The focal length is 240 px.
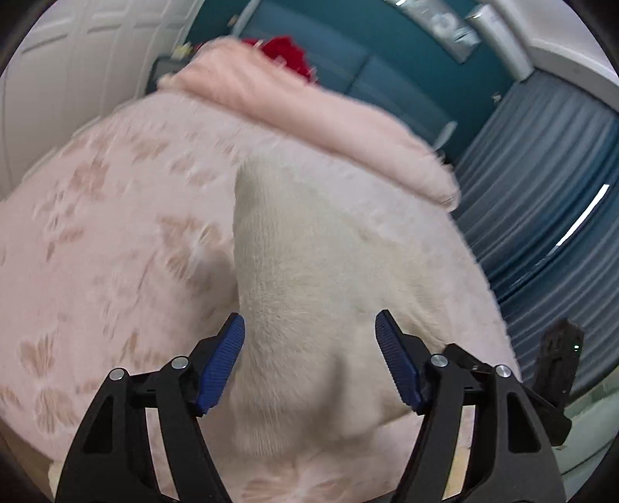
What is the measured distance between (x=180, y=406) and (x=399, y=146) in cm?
142.9

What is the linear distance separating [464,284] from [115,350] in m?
1.097

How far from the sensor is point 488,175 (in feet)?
5.279

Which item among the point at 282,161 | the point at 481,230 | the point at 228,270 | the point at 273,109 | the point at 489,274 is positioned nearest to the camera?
the point at 228,270

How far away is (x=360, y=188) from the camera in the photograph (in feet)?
2.774

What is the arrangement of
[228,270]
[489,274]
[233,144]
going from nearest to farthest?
[228,270], [233,144], [489,274]

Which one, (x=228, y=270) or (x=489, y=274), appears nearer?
(x=228, y=270)

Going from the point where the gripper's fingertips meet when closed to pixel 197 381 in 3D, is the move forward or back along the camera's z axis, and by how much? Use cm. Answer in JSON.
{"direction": "back", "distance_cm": 6.4}

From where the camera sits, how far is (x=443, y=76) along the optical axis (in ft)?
4.571

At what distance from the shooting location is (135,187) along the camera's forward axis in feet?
1.091

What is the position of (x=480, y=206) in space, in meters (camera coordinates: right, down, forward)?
(1.493, -0.385, 1.655)

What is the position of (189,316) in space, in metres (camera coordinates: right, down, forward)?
(-0.151, 0.083, 0.268)

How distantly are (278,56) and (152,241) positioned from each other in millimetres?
1179

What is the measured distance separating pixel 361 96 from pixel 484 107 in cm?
140.3

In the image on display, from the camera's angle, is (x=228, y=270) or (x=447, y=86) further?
(x=447, y=86)

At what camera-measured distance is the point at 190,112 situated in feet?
1.955

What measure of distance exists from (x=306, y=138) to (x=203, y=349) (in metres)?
0.932

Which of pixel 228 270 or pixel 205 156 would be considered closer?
pixel 228 270

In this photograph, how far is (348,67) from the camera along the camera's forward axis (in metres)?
1.353

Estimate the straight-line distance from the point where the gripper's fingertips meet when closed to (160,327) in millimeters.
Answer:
214

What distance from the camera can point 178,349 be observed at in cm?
23.3

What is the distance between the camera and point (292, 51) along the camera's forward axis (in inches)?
36.79

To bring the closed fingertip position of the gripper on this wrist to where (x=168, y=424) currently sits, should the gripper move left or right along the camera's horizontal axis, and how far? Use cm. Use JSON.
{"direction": "left", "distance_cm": 3.9}

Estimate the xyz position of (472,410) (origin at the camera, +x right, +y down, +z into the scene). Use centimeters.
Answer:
(41.5, 40.2, 39.0)

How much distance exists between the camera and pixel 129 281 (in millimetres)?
243

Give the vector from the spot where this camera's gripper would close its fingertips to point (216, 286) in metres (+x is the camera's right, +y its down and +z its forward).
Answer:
(-0.131, 0.015, 0.188)

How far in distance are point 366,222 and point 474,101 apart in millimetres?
2159
